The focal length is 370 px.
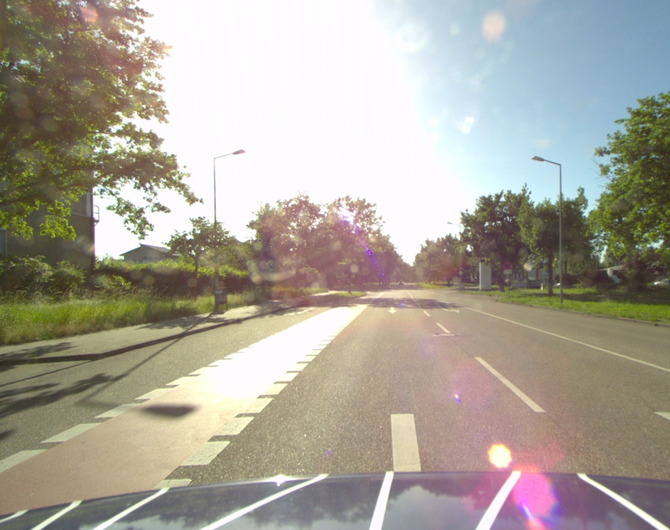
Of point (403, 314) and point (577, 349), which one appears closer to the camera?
point (577, 349)

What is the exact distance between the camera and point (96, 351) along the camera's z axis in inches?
408

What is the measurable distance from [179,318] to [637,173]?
19.2m

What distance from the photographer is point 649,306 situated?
1615 centimetres

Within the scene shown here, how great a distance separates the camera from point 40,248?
24.4 metres

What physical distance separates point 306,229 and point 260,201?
11.5m

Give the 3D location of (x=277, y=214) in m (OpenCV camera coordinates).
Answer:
(-4.99, -4.63, 36.39)

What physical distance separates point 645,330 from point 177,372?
13924 mm

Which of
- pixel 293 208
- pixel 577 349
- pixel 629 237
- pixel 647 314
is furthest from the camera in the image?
pixel 293 208

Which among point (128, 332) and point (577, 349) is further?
point (128, 332)

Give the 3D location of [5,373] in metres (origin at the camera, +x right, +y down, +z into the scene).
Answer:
(-6.45, 2.19, 8.47)

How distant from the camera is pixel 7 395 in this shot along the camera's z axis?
7.13 metres

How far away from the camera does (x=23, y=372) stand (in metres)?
8.53

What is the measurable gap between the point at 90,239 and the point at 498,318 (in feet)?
87.7

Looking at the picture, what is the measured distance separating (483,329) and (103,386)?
10208mm

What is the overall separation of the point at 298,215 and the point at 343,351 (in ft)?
122

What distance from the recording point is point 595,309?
1636 centimetres

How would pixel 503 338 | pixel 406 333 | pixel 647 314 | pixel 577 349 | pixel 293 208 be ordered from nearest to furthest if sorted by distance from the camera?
pixel 577 349 → pixel 503 338 → pixel 406 333 → pixel 647 314 → pixel 293 208

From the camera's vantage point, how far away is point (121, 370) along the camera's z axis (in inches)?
336

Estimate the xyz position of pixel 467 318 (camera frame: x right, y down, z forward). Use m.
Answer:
(5.78, 2.31, 15.38)

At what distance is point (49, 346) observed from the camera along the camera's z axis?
446 inches

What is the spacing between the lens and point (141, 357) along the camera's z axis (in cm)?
988

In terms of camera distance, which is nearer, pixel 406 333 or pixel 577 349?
pixel 577 349
